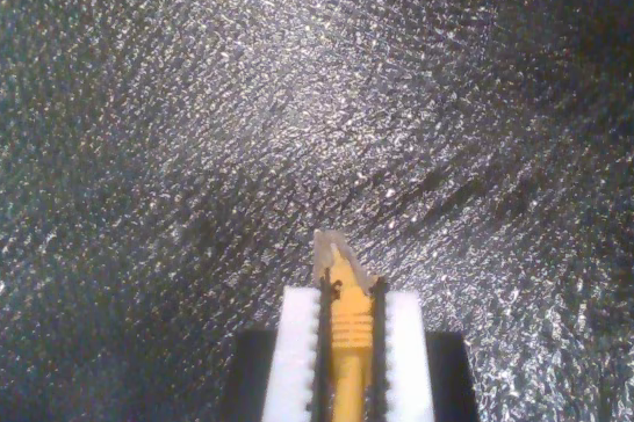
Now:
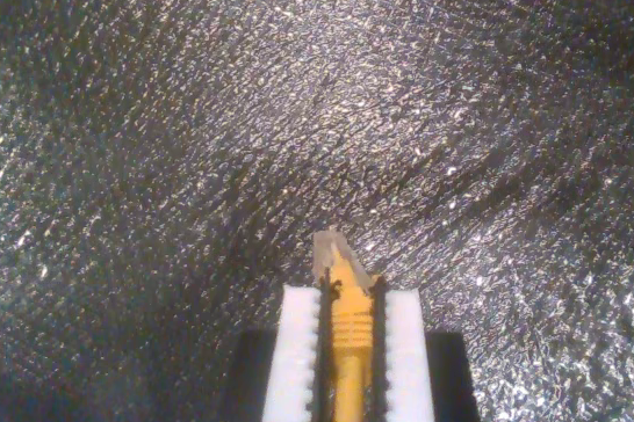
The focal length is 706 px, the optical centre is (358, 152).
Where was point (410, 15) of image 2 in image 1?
[354, 46]
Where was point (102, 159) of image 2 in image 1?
[59, 180]
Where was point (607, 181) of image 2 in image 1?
[533, 203]
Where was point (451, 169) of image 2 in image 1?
[390, 191]
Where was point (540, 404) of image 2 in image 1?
hidden
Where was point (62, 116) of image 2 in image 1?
[20, 138]
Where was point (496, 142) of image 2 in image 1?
[432, 166]
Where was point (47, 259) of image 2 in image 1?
[4, 275]
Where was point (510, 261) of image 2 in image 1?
[443, 277]
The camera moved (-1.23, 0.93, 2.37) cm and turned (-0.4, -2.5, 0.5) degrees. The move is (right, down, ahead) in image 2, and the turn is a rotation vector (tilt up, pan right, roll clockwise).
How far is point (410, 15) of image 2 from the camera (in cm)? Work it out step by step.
Same point in image 1: (354, 46)
Lens distortion: small
With the camera's turn undone = (354, 46) rotated by (0.4, 2.5, -0.5) degrees = (384, 41)
Parallax in x = 384 - 410 = -26 px
Pixels from centre = 384 - 358 = 26 px
Depth = (focal length * move right - pixels from centre * move ahead) / parallax = (706 * (-1.23) - 26 * 2.37) / (-26) = (-868.38 - 61.62) / (-26) = -930 / (-26) = 35.8 cm
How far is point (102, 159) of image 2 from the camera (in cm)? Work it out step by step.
Same point in image 1: (59, 180)
Lens distortion: small
With the camera's turn undone = (59, 180) rotated by (0.4, 2.5, -0.5) degrees = (95, 177)
Parallax in y = 177 - 159 = 18 px
Pixels from centre = 177 - 152 = 25 px
Depth = (focal length * move down - pixels from centre * move ahead) / parallax = (706 * 0.93 - 25 * 2.37) / 18 = (656.58 - 59.25) / 18 = 597.33 / 18 = 33.2 cm
